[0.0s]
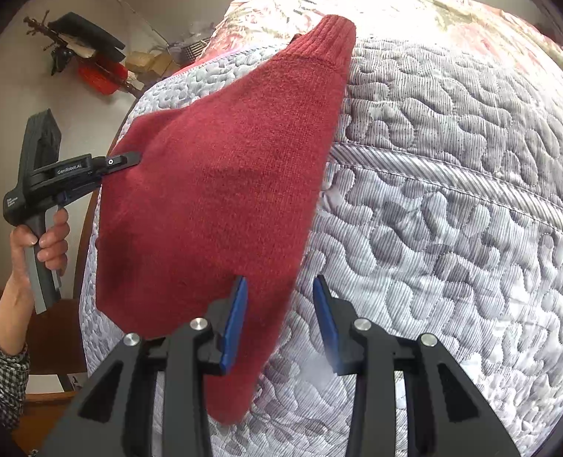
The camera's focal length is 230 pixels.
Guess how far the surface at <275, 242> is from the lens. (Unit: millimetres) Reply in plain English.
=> The camera is 136 millimetres from the surface at <275, 242>.
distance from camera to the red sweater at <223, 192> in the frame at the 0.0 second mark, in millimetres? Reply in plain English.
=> The depth is 138 millimetres.
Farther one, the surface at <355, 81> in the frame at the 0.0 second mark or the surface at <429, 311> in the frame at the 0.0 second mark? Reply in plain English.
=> My answer is the surface at <355, 81> in the frame at the 0.0 second mark.
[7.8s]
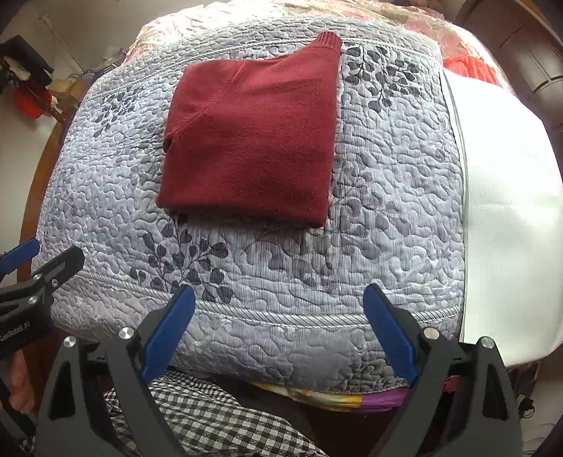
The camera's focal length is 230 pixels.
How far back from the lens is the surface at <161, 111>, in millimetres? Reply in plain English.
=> Close to 363 millimetres.
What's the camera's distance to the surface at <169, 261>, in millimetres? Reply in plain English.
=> It's about 290 millimetres away.
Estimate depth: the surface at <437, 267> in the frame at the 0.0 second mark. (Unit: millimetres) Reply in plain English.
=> The camera is 129 millimetres from the surface at <437, 267> in the frame at the 0.0 second mark.
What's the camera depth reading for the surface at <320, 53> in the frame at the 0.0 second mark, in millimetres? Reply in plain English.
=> Roughly 128 millimetres from the viewpoint.
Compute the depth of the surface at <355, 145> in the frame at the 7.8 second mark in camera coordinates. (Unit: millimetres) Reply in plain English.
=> Approximately 301 millimetres.
